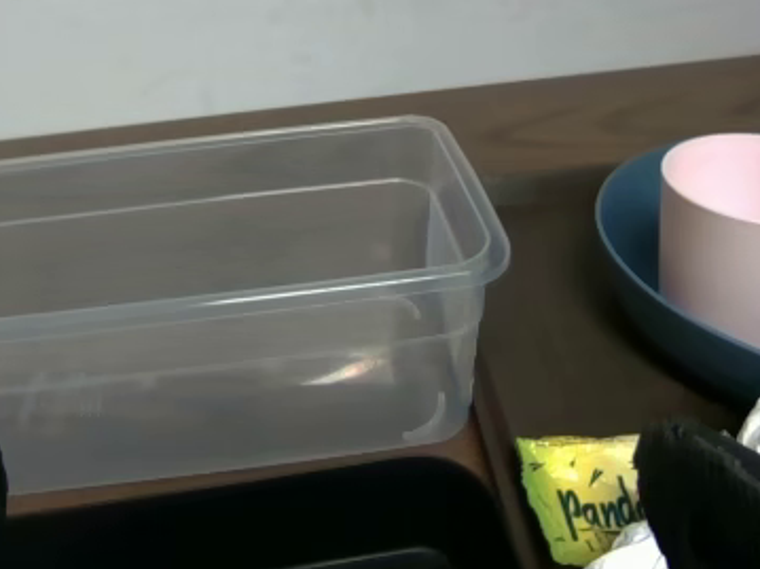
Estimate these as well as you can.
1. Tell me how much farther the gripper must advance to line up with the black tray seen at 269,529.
10 centimetres
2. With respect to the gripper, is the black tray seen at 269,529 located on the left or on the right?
left
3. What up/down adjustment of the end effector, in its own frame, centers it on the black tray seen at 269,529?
14 centimetres down
